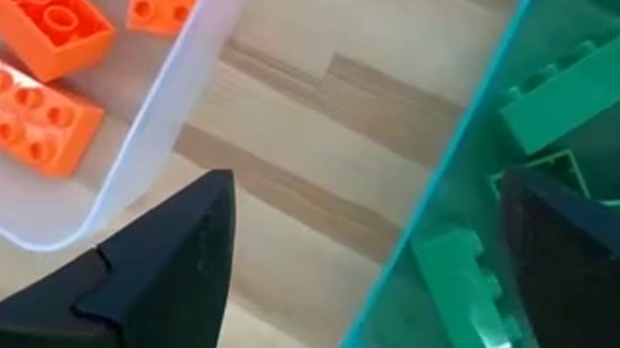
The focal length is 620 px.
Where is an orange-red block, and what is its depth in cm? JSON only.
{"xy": [35, 120], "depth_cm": 25.1}
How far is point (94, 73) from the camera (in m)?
0.271
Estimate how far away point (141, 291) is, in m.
0.066
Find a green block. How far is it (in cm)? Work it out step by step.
Position in the image: (619, 63)
Edge pixels: (570, 53), (603, 109)
Apparent size = √((603 - 570)² + (109 - 53)²) = 65 px
True size ≈ 2.3 cm
Depth = focal length · true size / apparent size = 620 · 2.3 / 65 = 21.9 cm
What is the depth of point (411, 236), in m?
0.252
